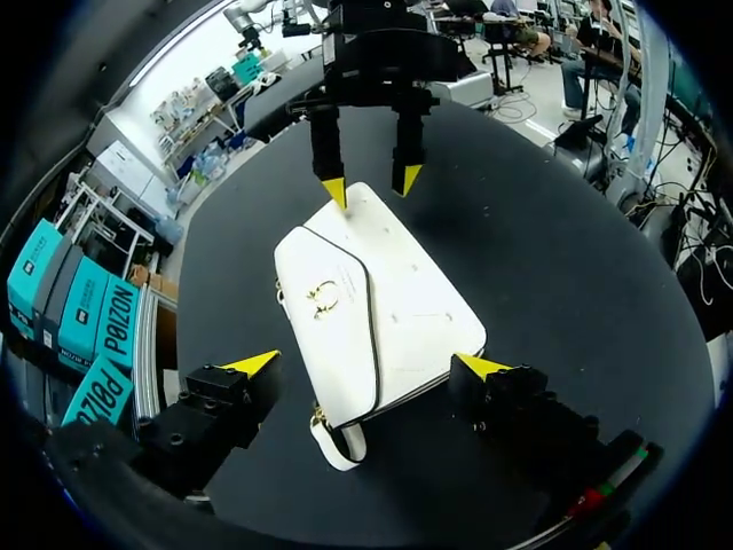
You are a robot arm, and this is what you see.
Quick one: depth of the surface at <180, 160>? About 115.4 in.
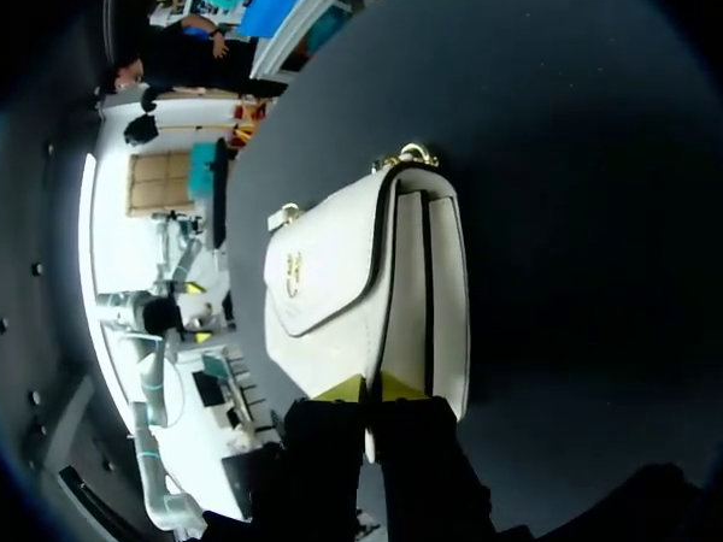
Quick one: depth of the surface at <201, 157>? About 47.4 in.
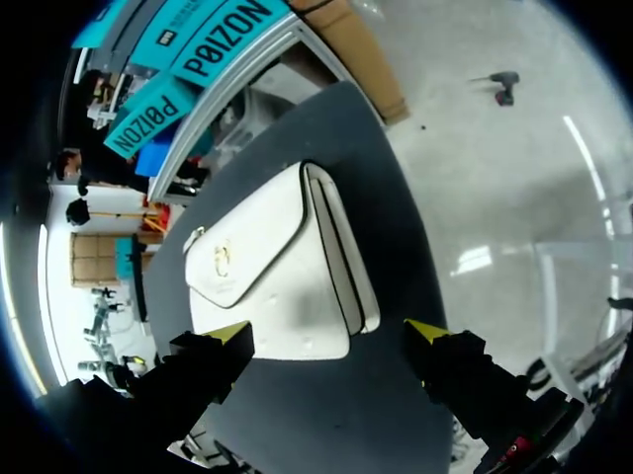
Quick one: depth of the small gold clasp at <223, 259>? About 6.3 in.
